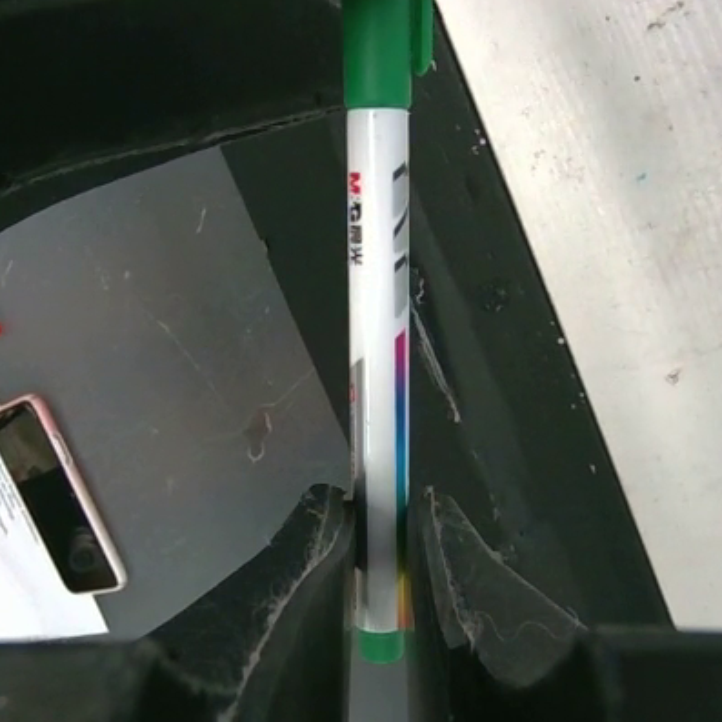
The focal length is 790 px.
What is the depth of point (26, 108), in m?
0.124
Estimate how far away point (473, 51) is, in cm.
30.7
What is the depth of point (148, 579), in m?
0.566
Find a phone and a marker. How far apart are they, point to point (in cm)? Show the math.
Phone: at (30, 442), depth ≈ 57.8 cm
Marker: at (371, 79), depth ≈ 12.1 cm
Offset across the image ≈ 27.6 cm
Depth offset = 57.8 - 12.1 = 45.7 cm
Distance = √(offset across the image² + depth offset²) = √(27.6² + 45.7²) = 53.4 cm
